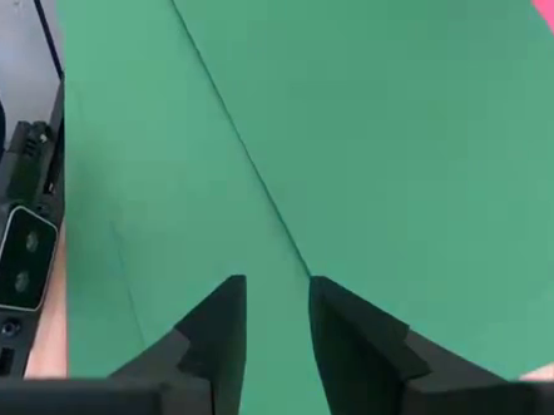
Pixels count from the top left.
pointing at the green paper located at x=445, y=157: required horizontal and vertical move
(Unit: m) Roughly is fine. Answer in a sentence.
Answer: The lateral and vertical move bringing the gripper in line with the green paper located at x=445, y=157 is 0.11 meters to the right and 0.01 meters up.
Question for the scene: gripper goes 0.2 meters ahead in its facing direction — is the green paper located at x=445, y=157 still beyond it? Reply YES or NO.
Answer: NO
